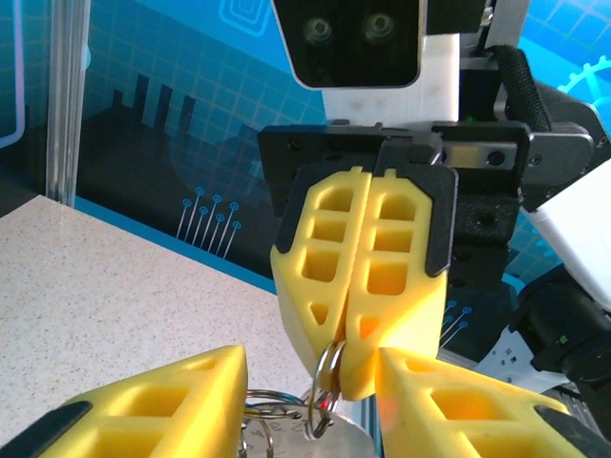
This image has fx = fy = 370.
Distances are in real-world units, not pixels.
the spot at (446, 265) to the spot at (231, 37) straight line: 0.596m
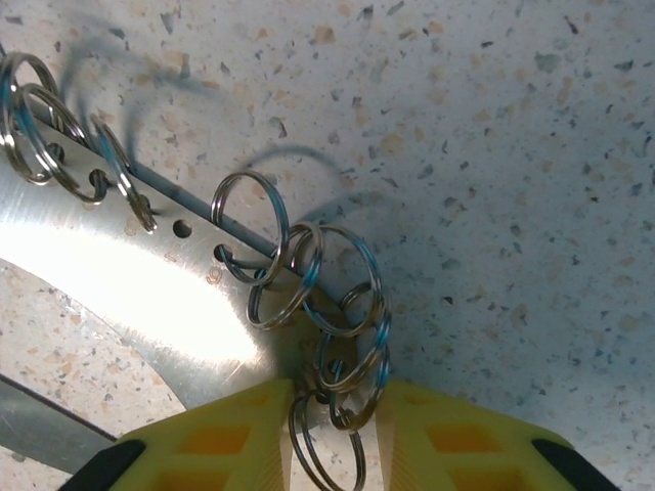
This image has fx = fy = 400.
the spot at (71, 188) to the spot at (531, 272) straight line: 0.100m
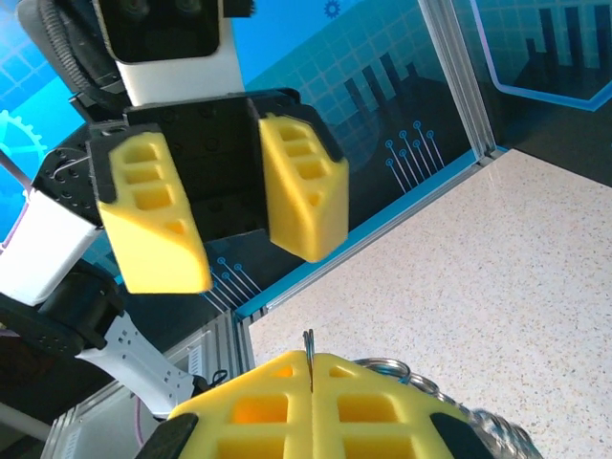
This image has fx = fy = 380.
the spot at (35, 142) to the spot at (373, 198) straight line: 0.684m
